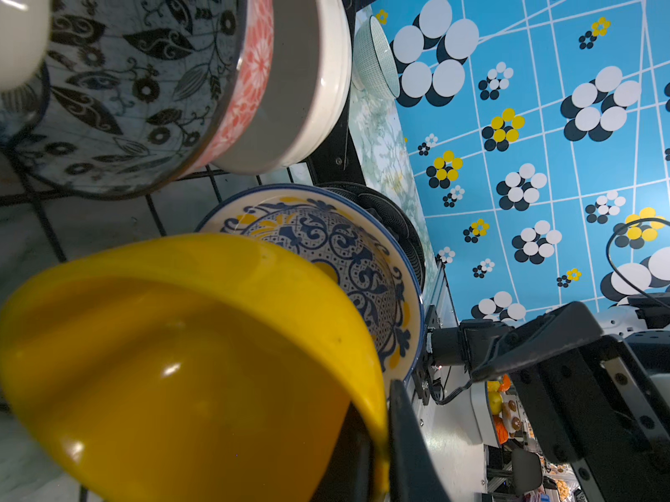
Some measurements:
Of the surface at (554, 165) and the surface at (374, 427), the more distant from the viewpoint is the surface at (554, 165).
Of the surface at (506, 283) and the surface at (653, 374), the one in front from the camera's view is the surface at (653, 374).
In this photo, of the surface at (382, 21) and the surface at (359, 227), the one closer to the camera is the surface at (359, 227).
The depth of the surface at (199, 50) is 135 mm.
